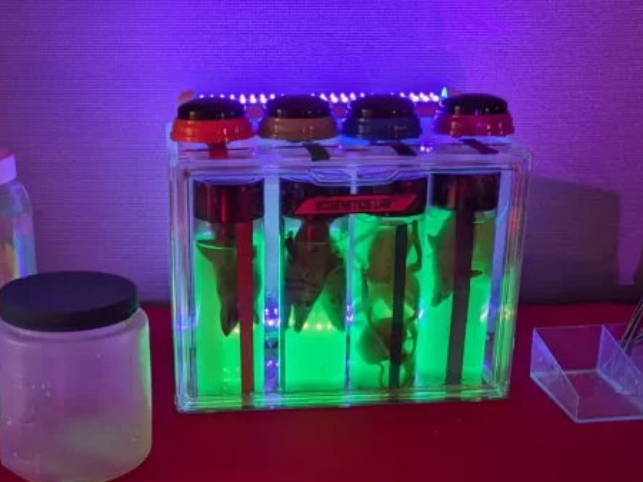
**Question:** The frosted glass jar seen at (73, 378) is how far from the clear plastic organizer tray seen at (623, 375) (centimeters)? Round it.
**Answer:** 51 cm.

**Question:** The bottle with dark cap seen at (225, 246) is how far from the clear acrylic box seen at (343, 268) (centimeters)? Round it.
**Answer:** 11 cm.

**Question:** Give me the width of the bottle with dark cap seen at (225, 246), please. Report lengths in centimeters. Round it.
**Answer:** 6 cm.

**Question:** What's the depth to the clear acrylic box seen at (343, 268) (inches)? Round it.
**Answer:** 41 in.

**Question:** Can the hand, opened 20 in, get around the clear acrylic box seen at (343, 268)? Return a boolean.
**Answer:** True

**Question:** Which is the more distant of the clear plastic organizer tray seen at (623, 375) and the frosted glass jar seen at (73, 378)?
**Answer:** The clear plastic organizer tray.

